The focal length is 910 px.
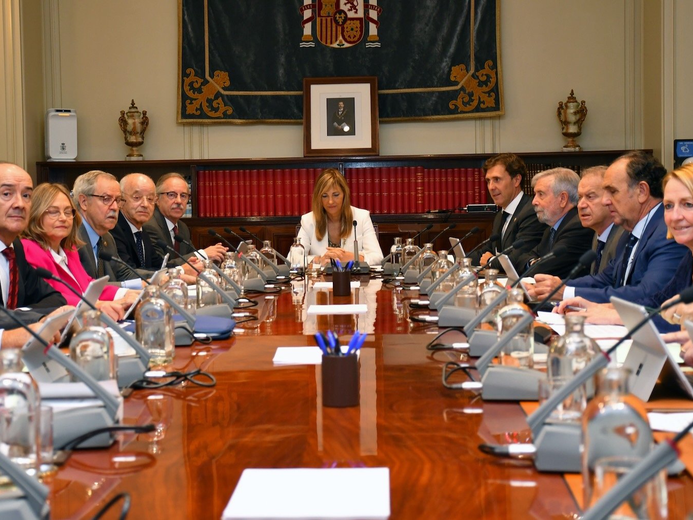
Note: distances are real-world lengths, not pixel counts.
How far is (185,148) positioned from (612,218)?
410 cm

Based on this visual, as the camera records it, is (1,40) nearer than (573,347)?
No

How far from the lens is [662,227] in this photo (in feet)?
11.6

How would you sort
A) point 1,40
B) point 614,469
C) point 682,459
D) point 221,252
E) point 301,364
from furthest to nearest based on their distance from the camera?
point 1,40
point 221,252
point 301,364
point 682,459
point 614,469

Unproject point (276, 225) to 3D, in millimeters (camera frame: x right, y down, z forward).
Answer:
(-548, -274, 7123)

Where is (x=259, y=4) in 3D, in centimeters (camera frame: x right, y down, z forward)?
(-70, -205, 727)

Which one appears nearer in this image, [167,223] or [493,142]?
[167,223]

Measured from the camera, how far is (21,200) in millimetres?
3479

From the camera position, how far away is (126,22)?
24.3ft

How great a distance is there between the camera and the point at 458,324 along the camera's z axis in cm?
289

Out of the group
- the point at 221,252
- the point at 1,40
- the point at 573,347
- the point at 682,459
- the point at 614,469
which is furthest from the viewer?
the point at 1,40

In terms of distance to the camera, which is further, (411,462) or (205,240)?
(205,240)

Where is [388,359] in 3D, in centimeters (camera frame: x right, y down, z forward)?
(11, 25, 230)

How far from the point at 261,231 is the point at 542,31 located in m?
2.77

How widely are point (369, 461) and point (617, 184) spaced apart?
2.75m

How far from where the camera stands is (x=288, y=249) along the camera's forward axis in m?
7.13

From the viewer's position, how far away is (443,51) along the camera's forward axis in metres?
7.27

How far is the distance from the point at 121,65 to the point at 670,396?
21.0ft

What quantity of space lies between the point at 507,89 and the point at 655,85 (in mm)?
1126

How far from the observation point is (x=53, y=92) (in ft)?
24.1

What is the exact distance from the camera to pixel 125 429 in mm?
1537

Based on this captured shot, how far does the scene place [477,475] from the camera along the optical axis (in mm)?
1323

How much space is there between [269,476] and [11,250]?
98.4 inches
